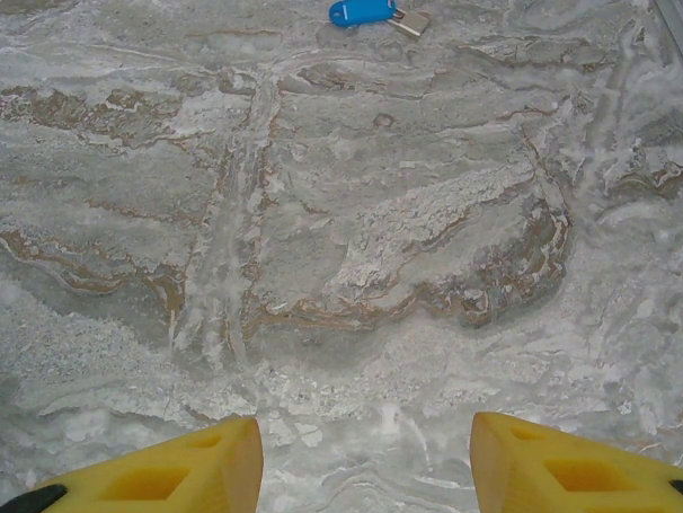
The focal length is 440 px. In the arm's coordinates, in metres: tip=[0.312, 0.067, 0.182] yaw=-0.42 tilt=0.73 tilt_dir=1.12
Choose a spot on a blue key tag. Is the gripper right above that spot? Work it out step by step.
Blue key tag: pixel (354, 16)
Going straight down, the gripper lands at: (358, 415)
Error right in the picture ≈ 0.001 m
Error up in the picture ≈ 0.273 m
Picture right, in the arm's axes = (cos(yaw), sin(yaw)) = (cos(-0.42), sin(-0.42)) = (0.913, -0.408)
Picture up, in the arm's axes = (-sin(yaw), cos(yaw)) = (0.408, 0.913)
Move = error right * picture right + error up * picture up = 0.001 * (0.913, -0.408) + 0.273 * (0.408, 0.913) = (0.112, 0.249) m
New position = tip + move = (0.312, 0.067) + (0.112, 0.249) = (0.424, 0.316) m
Distance to move = sqrt(0.112^2 + 0.249^2) = 0.273 m
Lined up (within 0.02 m)? 0.273 >= 0.02, so no
